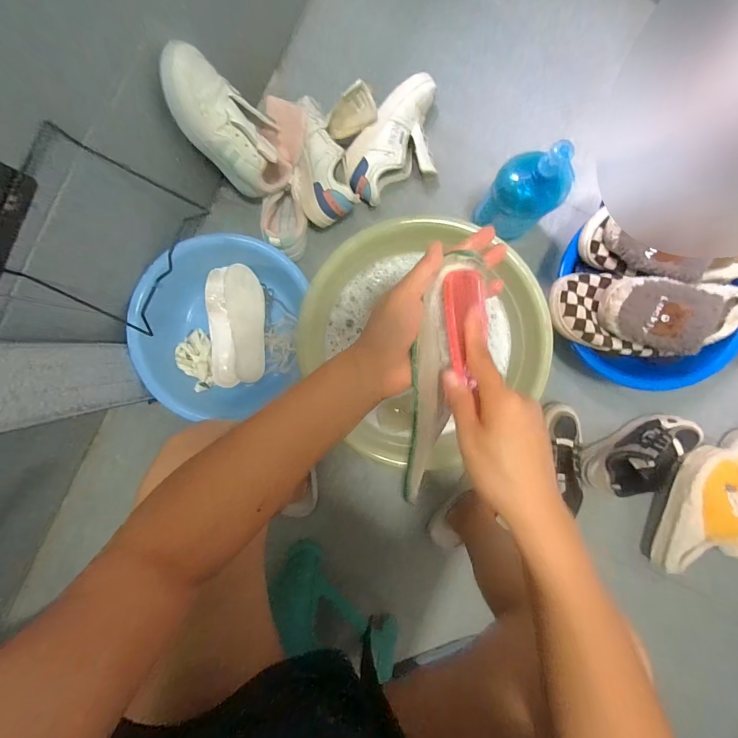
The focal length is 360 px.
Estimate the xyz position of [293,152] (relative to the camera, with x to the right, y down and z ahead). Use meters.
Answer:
(-0.136, -0.388, 0.652)

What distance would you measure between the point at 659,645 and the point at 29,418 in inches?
58.36

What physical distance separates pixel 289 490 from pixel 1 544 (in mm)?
667

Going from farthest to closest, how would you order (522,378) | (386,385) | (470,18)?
1. (470,18)
2. (522,378)
3. (386,385)

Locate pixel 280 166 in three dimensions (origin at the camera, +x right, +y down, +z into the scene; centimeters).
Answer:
(-16.1, -36.9, 66.4)

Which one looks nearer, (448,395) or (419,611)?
(448,395)

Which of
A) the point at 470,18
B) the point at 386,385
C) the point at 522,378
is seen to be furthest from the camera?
the point at 470,18

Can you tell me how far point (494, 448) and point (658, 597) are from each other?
120.0 centimetres

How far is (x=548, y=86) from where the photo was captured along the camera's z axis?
0.73 metres

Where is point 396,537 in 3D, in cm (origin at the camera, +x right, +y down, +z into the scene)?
(5.6, 34.2, 74.0)

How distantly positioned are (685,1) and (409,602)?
1.29 meters

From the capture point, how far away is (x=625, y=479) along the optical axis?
651 mm

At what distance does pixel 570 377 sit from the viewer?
752 mm

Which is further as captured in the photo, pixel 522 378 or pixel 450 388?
pixel 522 378

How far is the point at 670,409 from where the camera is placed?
738 mm

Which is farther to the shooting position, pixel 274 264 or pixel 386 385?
pixel 274 264

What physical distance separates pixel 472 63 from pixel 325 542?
0.99 m

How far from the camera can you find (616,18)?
0.73 meters

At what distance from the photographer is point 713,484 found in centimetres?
64.8

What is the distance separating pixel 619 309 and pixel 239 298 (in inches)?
25.87

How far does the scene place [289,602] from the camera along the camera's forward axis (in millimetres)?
675

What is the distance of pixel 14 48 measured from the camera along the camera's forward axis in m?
0.36

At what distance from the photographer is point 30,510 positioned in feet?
2.10
